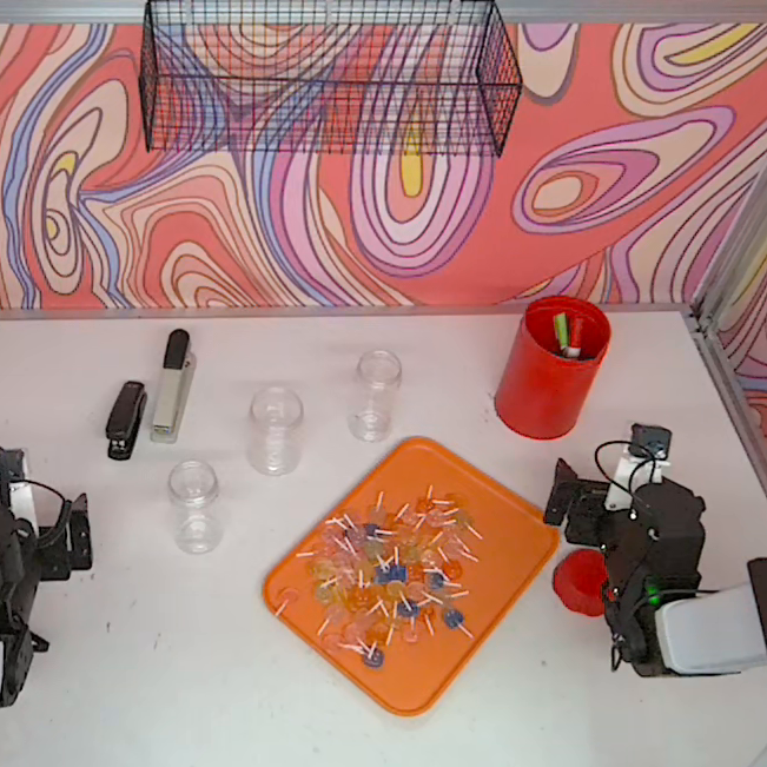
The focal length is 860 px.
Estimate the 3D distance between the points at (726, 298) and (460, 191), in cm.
43.1
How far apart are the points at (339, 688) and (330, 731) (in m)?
0.04
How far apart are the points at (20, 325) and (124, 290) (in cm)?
16.2
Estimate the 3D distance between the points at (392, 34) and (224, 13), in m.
0.20
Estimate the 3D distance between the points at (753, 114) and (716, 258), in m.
0.23
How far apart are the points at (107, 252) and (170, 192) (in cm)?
13.2
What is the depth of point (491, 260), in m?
1.21
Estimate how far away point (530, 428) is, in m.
1.08
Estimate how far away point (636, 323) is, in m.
1.24
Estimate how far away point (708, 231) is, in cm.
117.7
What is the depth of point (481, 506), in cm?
102.3
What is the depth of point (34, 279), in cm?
122.3
